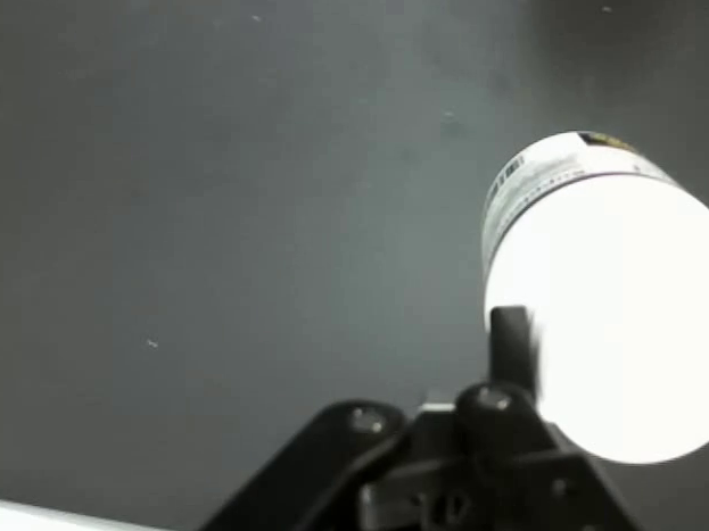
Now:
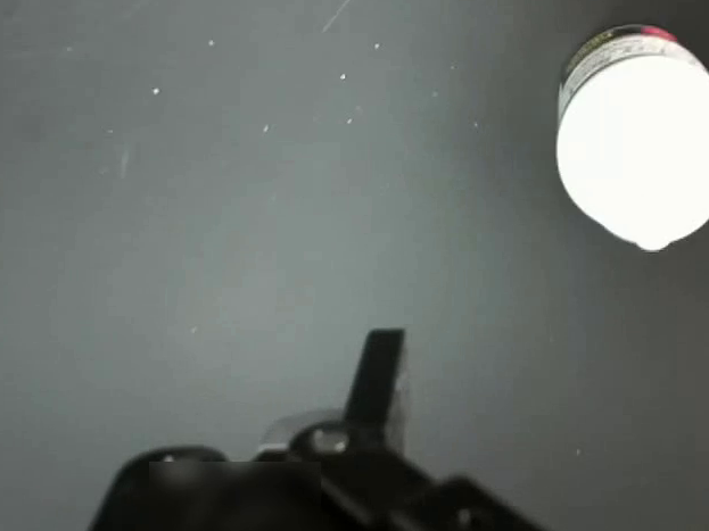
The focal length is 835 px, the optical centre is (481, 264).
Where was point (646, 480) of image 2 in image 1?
out of view
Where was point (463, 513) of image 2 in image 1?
on the gripper
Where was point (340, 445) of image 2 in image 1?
on the gripper
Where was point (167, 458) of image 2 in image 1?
on the gripper
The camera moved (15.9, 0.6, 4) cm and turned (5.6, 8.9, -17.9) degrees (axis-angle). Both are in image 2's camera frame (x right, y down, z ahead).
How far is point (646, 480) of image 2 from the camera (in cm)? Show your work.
In image 1: out of view, so can't triangulate
Depth by eye ≈ 39.4 cm
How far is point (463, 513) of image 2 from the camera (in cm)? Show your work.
In image 1: it moves with the camera, so can't triangulate
Depth by eye ≈ 9.3 cm
